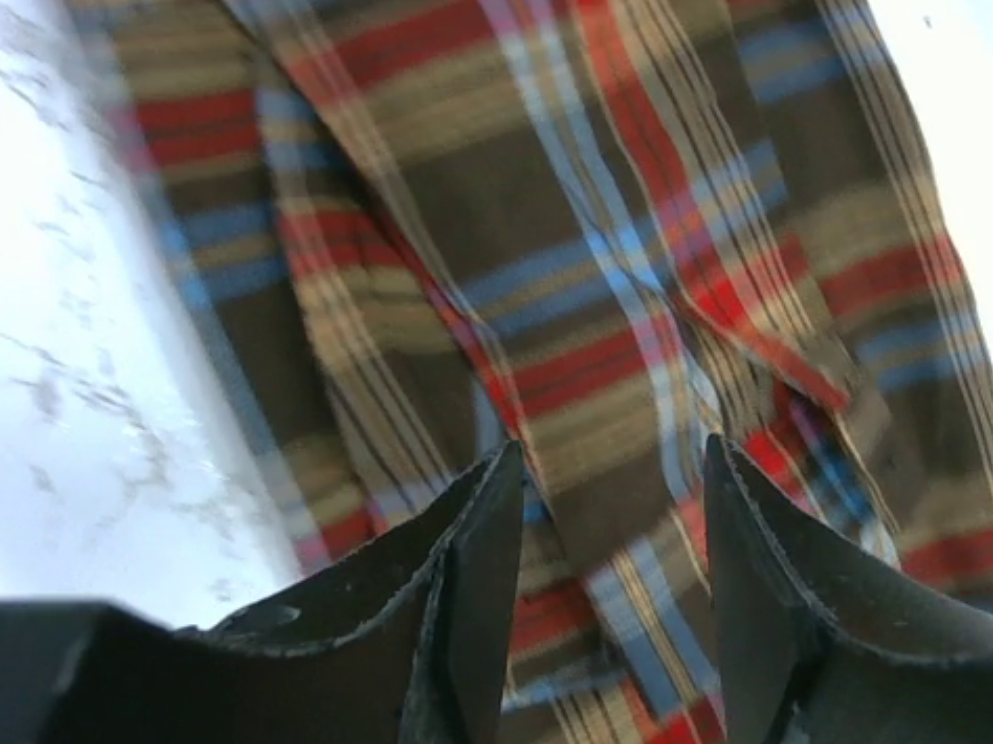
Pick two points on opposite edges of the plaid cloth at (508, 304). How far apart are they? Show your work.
Physical size ≈ 24.5 cm
Endpoints: (236, 407), (922, 148)
Size in the image = √((922 − 236)² + (407 − 148)²) = 733 px
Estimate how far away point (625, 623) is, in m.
0.263
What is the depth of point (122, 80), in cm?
22.3
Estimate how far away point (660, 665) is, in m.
0.271
